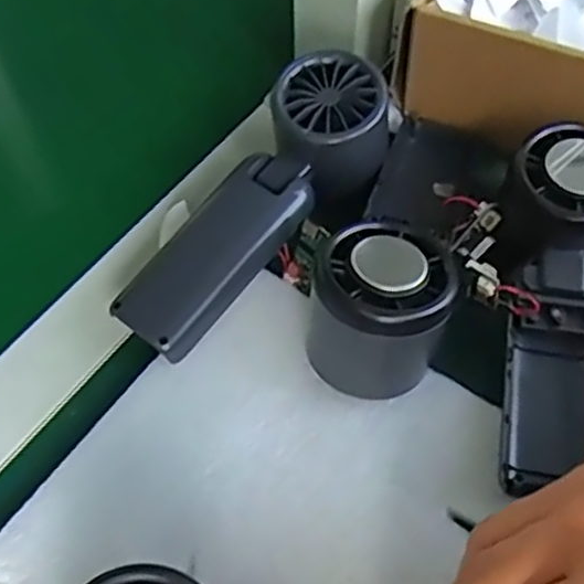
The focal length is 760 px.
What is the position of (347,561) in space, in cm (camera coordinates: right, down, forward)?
(2.1, 10.4, 28.9)

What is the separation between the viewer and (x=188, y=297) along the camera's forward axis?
33.5cm

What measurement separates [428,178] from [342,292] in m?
0.131

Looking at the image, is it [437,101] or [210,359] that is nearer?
[210,359]

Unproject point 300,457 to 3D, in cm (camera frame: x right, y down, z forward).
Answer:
(0.4, 6.8, 31.1)

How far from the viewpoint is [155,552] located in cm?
29.0

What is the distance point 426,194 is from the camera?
15.05 inches

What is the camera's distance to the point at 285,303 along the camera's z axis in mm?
346

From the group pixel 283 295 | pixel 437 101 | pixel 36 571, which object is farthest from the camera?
pixel 437 101

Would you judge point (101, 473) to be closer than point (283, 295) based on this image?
Yes

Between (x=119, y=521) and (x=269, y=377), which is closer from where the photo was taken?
(x=119, y=521)

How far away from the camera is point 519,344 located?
12.91 inches

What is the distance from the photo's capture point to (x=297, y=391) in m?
0.324

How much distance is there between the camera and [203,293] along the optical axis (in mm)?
336

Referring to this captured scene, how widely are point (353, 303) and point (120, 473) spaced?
118 millimetres

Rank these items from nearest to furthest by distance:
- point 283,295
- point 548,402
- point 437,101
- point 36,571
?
1. point 36,571
2. point 548,402
3. point 283,295
4. point 437,101

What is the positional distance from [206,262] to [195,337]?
0.112ft

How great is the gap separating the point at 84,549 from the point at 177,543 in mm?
35

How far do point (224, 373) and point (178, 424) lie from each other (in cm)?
3.0

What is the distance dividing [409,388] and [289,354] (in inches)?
2.11

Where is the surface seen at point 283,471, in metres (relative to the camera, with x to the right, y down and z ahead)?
(-0.004, 0.074, 0.308)

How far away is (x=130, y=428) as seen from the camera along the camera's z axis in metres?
0.317

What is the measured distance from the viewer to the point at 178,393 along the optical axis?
1.067 feet
